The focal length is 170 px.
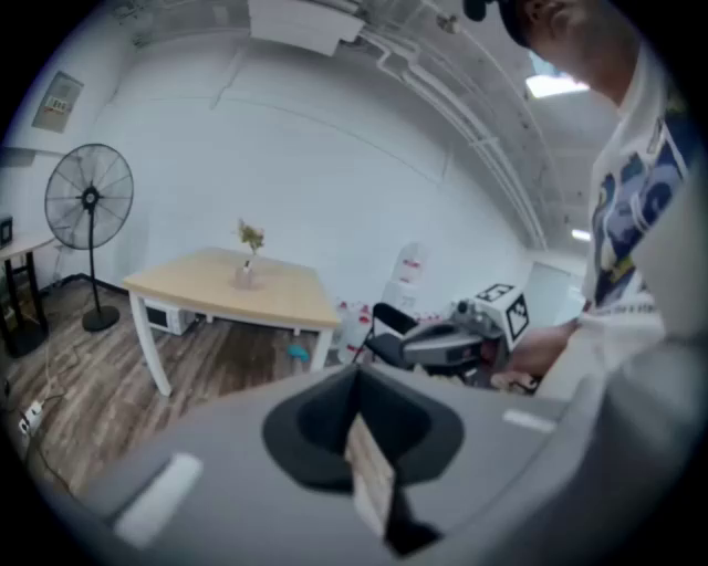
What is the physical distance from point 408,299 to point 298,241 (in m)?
1.245

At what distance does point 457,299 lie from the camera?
2.420 metres

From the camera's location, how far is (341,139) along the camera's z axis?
4.173 feet

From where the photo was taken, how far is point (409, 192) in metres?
1.645

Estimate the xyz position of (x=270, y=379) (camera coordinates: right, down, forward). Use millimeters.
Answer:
(-629, 725, 1057)

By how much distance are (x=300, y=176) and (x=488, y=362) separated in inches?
65.36

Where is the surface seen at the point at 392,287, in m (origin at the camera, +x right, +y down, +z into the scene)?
(0.405, 0.062, 1.806)

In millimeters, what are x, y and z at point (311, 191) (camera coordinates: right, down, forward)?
(-392, -811, 1358)

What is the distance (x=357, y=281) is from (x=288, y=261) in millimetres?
737

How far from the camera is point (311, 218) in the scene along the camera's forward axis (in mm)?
1432

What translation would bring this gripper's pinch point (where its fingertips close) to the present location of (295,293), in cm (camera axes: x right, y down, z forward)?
(-32.4, 0.6, 74.9)

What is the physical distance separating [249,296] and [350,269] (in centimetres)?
114.3

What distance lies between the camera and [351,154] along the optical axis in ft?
4.416

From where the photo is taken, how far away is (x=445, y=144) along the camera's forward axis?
5.182 feet

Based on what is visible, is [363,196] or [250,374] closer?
[250,374]

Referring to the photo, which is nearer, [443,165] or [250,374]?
[250,374]

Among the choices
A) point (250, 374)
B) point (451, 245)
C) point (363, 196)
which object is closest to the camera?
point (250, 374)

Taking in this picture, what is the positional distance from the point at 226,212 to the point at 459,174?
106.48 inches

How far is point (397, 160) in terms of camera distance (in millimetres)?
1493

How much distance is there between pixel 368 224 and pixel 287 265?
34.64 inches

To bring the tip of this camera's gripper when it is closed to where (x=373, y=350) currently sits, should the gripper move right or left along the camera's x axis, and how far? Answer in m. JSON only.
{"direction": "right", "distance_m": 0.131}

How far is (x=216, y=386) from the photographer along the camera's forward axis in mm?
801

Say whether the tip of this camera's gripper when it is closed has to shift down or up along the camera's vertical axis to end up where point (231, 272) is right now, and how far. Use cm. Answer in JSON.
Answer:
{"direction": "up", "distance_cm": 11.0}

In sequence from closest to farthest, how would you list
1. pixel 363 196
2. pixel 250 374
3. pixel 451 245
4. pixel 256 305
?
pixel 256 305 → pixel 250 374 → pixel 363 196 → pixel 451 245

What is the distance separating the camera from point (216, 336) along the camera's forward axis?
1201mm

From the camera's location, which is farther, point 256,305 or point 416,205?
point 416,205

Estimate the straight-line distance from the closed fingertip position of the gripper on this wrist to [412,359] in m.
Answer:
0.105
